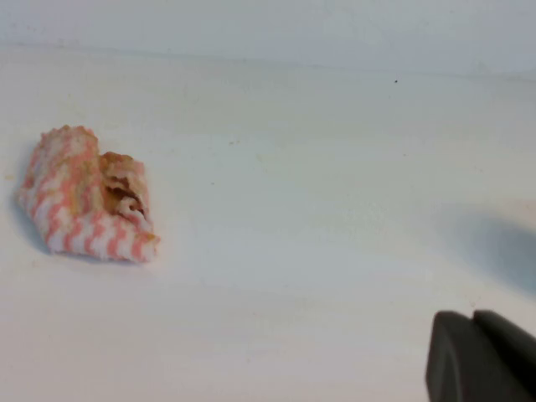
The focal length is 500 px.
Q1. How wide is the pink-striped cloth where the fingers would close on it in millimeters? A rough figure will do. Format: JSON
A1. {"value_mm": 94}

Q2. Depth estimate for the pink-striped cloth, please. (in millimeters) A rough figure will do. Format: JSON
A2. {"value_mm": 329}

